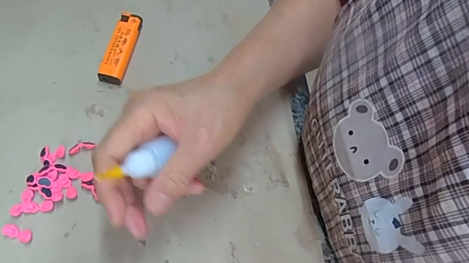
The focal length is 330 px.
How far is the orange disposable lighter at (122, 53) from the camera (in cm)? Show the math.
Edges: (133, 14), (107, 83)
Real size ≈ 7.5 cm
Size in pixels = sqrt((133 - 107)^2 + (83 - 14)^2) = 74 px
Distance = focal length * real size / size in pixels = 330 * 7.5 / 74 = 33.4 cm
